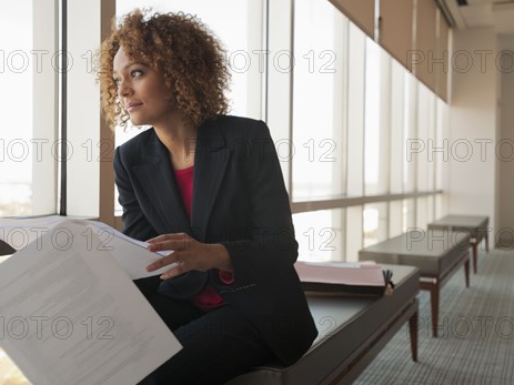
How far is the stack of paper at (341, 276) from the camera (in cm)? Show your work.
Edges: (298, 277), (387, 281)
Physical size ≈ 33.5 cm
Size in pixels = √((387 - 298)² + (281 - 277)²) = 89 px
Focal length ≈ 540 px
Distance from the camera = focal length × physical size / size in pixels = 540 × 33.5 / 89 = 203.3 cm
